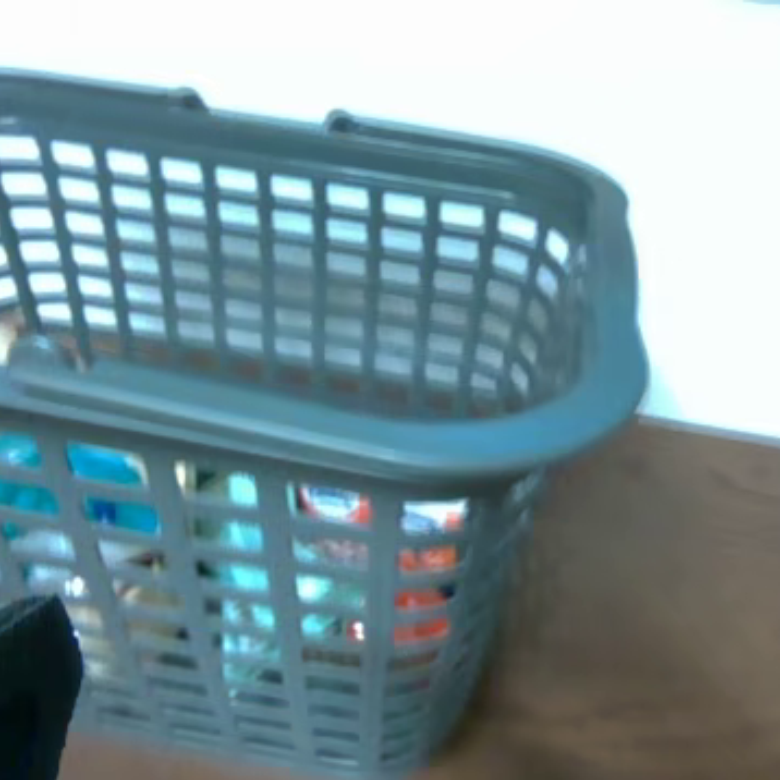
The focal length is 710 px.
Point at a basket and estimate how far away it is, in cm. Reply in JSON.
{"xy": [312, 306], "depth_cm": 48.0}
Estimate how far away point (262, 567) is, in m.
0.243
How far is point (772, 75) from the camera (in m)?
0.514
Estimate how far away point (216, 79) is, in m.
0.573
